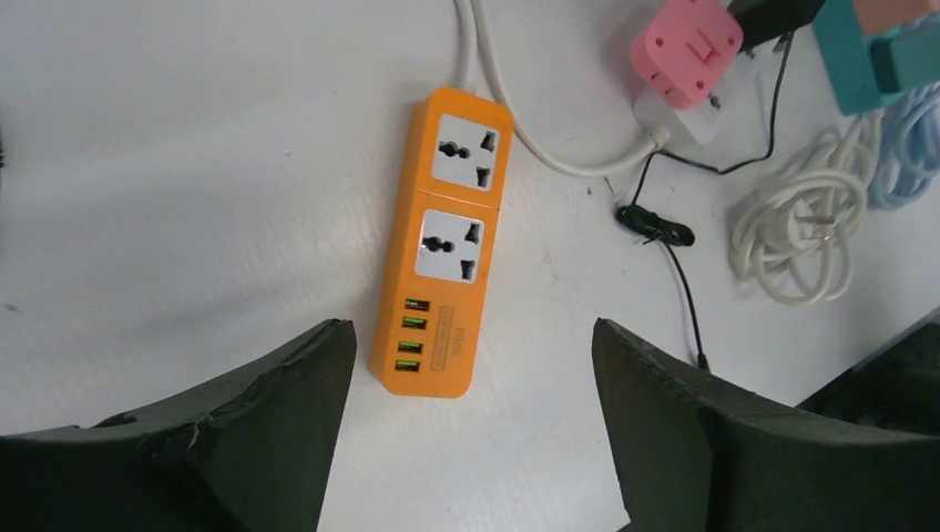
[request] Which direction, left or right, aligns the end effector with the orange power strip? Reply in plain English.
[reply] Compared with the jaws, the orange power strip is off to the left.
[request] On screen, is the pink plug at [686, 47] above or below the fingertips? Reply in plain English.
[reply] The pink plug at [686, 47] appears above the fingertips in the image.
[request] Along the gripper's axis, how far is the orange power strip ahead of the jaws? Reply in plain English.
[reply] Measured along the approach axis, the fingertips are short of the orange power strip by 0.080 m.
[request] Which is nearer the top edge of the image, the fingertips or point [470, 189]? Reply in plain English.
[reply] Point [470, 189] is closer to the top edge than the fingertips.
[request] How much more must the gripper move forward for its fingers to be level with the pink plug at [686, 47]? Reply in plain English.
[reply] The axial distance from the jaws to the pink plug at [686, 47] is 0.206 m.
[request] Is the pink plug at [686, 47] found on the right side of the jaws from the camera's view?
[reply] yes
